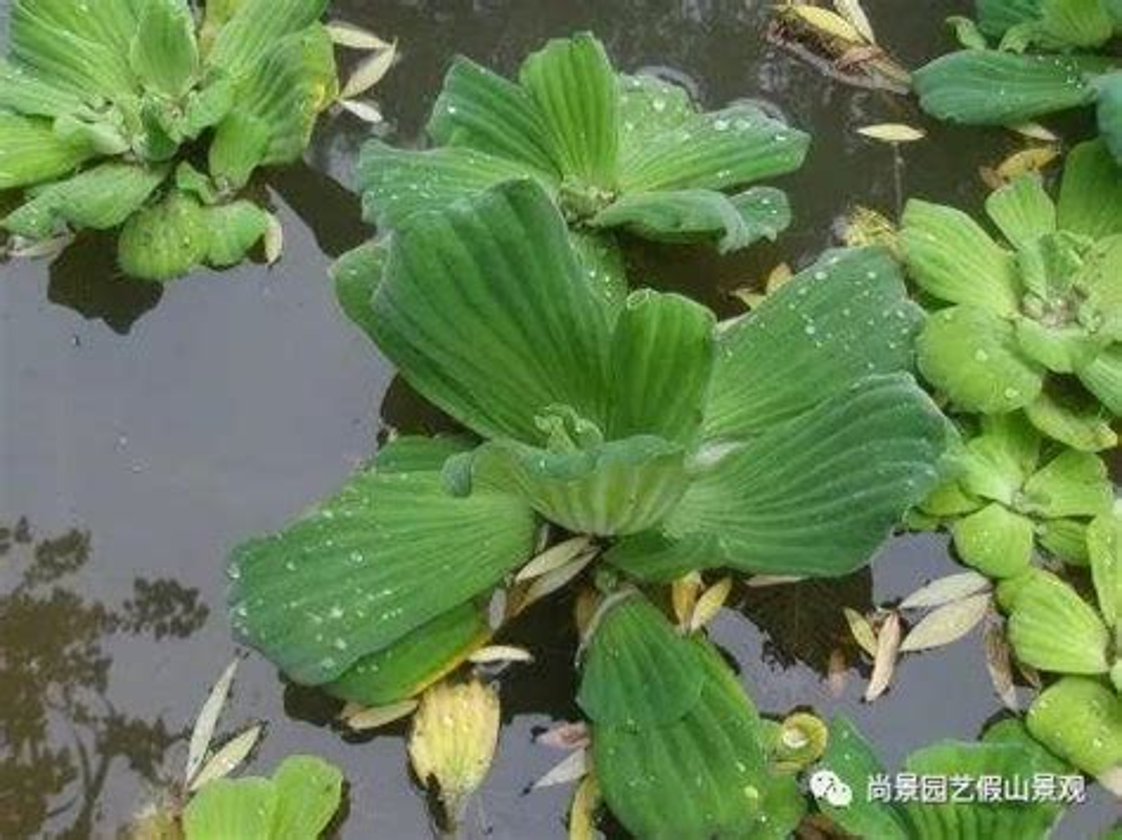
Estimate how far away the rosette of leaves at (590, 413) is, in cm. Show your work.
Edges: (235, 614), (945, 417)
Real size: about 22.1 cm
Size in the image = sqrt((945 - 235)^2 + (614 - 417)^2) = 737 px
Focal length: about 1130 px
Depth = focal length * real size / size in the image = 1130 * 22.1 / 737 = 33.9 cm
